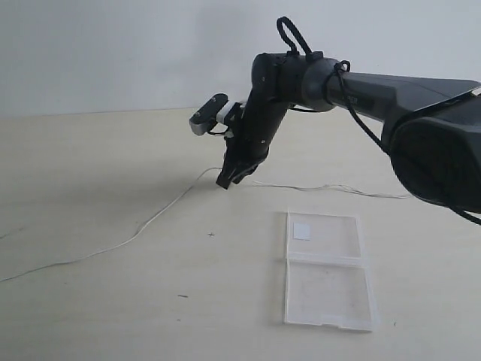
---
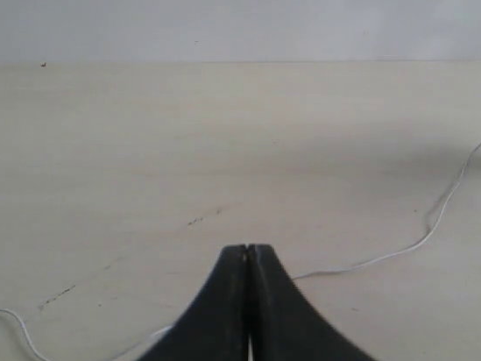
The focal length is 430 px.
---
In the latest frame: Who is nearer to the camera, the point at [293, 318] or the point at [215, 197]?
The point at [293, 318]
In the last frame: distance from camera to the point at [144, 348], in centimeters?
Approximately 29.2 cm
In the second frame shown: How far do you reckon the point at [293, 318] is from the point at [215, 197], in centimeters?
Approximately 33.4 cm
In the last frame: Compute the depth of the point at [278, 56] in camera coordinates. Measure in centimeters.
Approximately 66.9 cm
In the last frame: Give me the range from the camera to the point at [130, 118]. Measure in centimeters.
Approximately 52.9 cm
